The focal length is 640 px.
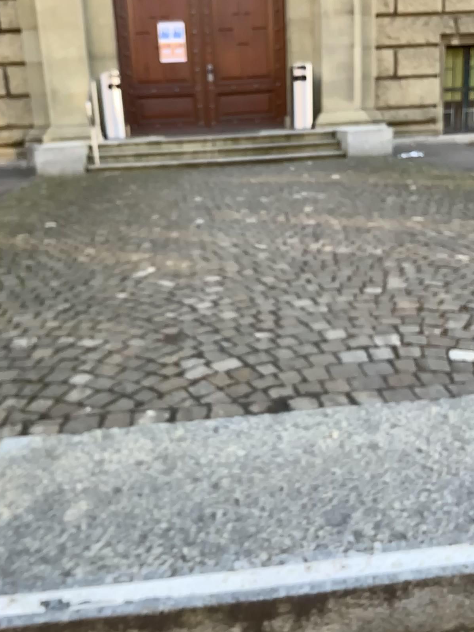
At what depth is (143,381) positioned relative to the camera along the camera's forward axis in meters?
2.11

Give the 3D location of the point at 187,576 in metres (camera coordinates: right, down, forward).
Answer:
(-0.09, 0.49, 1.22)

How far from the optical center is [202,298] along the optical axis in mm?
2988

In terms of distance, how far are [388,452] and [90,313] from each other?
1.68 m

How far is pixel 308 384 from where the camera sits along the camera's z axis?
203 centimetres

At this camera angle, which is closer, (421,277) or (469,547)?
(469,547)

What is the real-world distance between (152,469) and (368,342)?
3.45 feet

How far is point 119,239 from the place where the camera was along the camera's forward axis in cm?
438

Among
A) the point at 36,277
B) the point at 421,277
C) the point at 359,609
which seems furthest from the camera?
the point at 36,277

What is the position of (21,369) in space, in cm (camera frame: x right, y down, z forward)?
(-77, 19, 229)

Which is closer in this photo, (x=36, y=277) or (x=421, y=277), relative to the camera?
(x=421, y=277)

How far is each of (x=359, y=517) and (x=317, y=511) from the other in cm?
9

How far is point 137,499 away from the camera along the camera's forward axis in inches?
57.9

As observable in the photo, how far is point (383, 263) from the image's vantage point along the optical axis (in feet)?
11.2

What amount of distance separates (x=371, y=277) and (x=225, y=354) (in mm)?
1166

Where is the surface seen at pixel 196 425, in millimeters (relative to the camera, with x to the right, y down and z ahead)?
(-114, 309, 1807)

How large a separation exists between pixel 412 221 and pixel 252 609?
364 cm

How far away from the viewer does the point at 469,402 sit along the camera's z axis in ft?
6.01

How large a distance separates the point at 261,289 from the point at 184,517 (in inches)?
70.3

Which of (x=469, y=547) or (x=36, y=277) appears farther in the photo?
(x=36, y=277)

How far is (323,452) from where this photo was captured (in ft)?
5.35

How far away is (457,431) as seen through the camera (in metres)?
1.67

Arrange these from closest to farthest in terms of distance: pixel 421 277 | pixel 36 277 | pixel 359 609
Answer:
pixel 359 609 < pixel 421 277 < pixel 36 277
